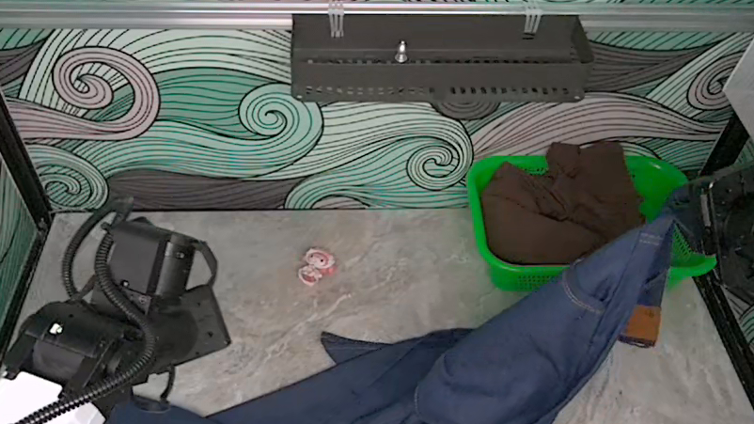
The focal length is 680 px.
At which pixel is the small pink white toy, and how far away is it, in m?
(316, 262), 1.133 m
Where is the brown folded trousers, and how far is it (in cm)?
(518, 194), 115.9 cm
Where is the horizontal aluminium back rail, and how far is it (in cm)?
(571, 12), 97.9 cm
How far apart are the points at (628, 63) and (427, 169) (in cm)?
36.5
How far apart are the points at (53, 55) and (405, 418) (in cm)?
76.2
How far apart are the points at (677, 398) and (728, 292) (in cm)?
30.7
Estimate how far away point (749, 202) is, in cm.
57.8
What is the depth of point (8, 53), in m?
1.04
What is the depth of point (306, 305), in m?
1.12
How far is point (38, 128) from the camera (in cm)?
117.4
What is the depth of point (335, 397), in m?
0.99
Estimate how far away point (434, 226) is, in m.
1.25
